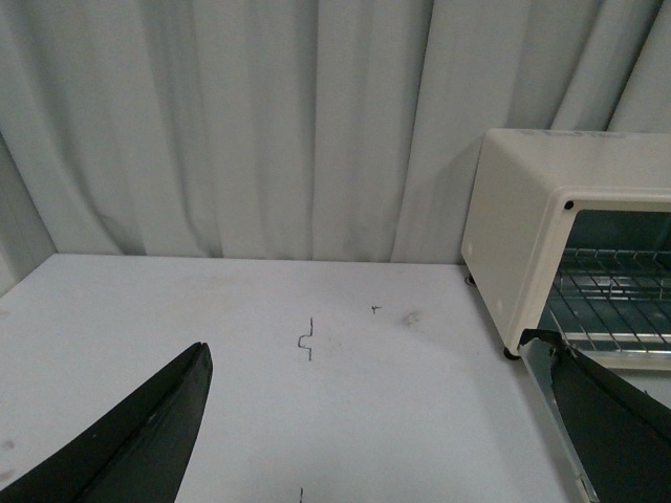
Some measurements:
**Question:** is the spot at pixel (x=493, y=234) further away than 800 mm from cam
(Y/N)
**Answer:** N.

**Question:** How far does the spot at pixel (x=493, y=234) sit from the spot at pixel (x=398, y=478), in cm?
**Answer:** My estimate is 27.6 cm.

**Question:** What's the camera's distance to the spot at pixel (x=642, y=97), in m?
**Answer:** The spot at pixel (x=642, y=97) sits about 0.465 m away.

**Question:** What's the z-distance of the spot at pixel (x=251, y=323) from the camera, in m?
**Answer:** The depth is 0.505 m.

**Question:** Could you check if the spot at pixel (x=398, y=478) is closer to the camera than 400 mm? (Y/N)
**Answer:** Y.

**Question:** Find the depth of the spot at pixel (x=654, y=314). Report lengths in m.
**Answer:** 0.471 m or so.

